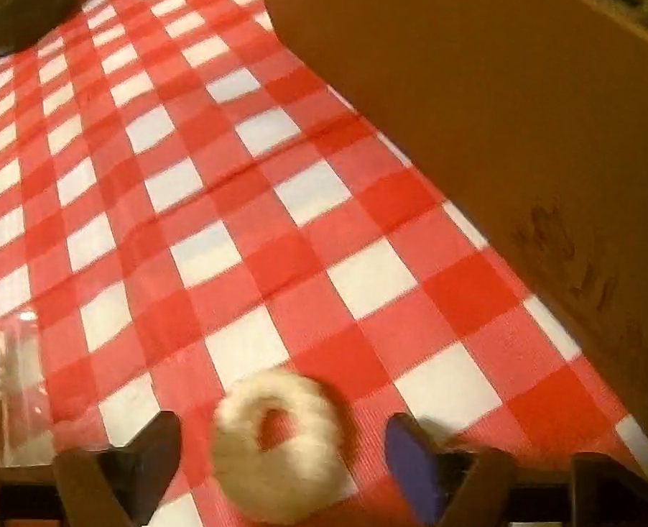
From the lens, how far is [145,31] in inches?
14.68

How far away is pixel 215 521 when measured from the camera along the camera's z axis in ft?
0.537

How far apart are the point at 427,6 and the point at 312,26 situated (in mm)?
114

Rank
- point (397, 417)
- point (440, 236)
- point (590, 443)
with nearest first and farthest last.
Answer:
1. point (397, 417)
2. point (590, 443)
3. point (440, 236)

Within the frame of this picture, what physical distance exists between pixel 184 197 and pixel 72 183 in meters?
0.088

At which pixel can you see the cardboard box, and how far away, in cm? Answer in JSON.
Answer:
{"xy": [572, 142], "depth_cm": 11.7}

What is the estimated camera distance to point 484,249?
7.85 inches

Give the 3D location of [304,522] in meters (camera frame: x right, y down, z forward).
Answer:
(-0.005, 0.082, 0.158)

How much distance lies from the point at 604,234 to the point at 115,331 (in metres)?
0.191

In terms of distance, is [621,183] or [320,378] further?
[320,378]

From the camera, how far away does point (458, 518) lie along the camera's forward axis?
7.0 centimetres

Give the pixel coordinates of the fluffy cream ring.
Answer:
(276,448)

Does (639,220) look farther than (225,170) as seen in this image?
No

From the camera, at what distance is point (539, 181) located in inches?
5.59

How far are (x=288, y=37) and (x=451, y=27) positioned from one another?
0.175 metres

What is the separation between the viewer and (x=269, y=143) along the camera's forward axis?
26.0 cm

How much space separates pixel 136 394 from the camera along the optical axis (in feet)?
0.655

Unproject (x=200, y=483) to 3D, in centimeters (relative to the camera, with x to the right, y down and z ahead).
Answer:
(-4.3, 7.6, 17.3)

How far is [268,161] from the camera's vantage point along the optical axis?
9.98 inches
